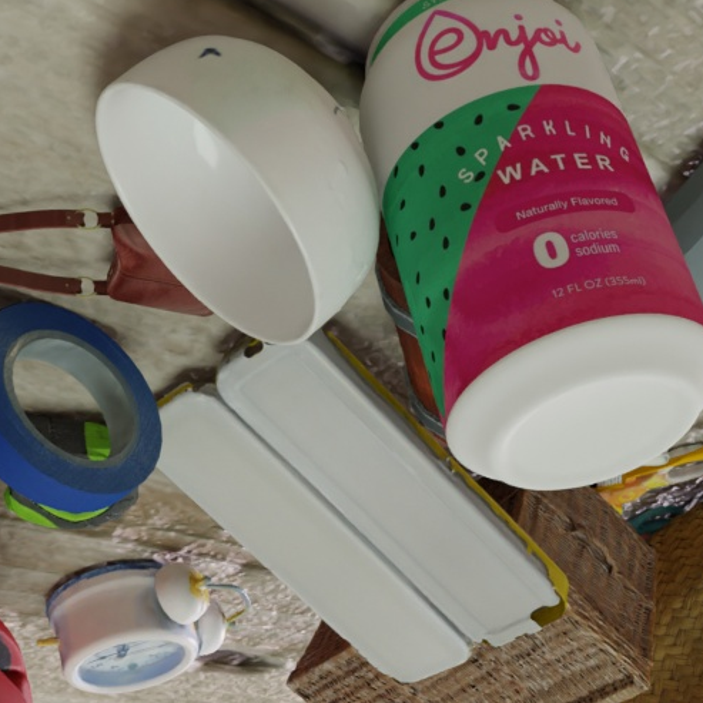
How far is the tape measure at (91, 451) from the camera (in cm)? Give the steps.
Endpoints: (2, 494), (138, 494)
Physical span ~ 6.6 cm
Span in the image = 138 - 2 = 136 px
Focal length ~ 1310 px
Depth = focal length * physical span / span in the image = 1310 * 6.6 / 136 = 63.6 cm
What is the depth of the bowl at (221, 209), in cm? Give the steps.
Endpoints: (146, 57), (334, 315)
Physical span ~ 10.9 cm
Span in the image = sqrt((334 - 146)**2 + (315 - 57)**2) = 319 px
Depth = focal length * physical span / span in the image = 1310 * 10.9 / 319 = 44.8 cm
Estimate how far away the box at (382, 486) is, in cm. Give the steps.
Endpoints: (217, 370), (510, 642)
Physical span ~ 19.6 cm
Span in the image = sqrt((510 - 217)**2 + (642 - 370)**2) = 400 px
Depth = focal length * physical span / span in the image = 1310 * 19.6 / 400 = 64.2 cm
